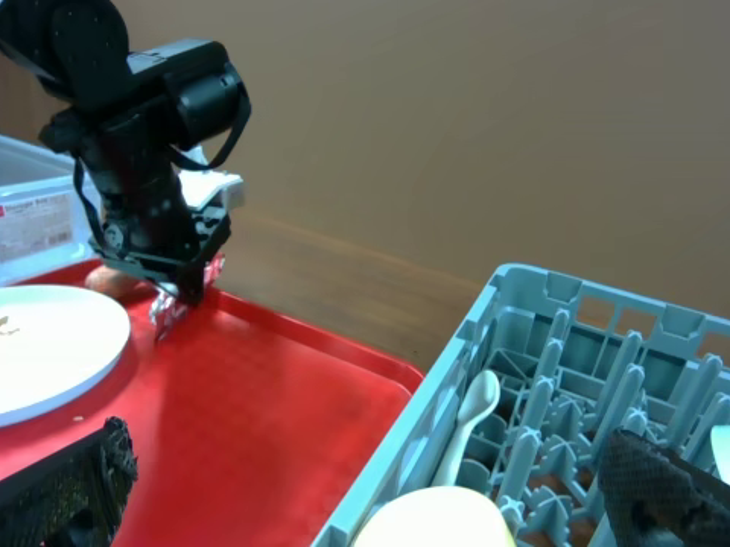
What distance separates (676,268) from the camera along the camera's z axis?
1.737 feet

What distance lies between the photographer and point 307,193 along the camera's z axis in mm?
720

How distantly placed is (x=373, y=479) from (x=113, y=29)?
0.959ft

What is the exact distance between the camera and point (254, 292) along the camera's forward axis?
54.7 centimetres

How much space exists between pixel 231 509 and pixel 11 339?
25.1 cm

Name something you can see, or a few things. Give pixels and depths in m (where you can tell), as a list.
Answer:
- orange carrot (110, 277)
- wrapper (166, 310): 0.442 m
- white spoon (470, 418): 0.340 m

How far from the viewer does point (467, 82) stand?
1.852 ft

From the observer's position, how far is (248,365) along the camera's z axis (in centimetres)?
42.1

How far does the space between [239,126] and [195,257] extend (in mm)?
109

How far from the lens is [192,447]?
333mm

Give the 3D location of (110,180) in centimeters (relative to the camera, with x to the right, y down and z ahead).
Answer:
(-17.4, -6.4, 33.5)

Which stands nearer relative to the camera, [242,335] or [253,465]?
[253,465]

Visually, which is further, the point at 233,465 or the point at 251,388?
the point at 251,388

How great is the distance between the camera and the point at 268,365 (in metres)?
0.424

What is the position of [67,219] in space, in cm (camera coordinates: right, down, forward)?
(-31.4, -5.7, 51.8)

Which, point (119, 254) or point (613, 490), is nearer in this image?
point (613, 490)

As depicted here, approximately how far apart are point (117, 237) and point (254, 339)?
0.483ft

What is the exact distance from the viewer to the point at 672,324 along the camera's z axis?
15.54 inches
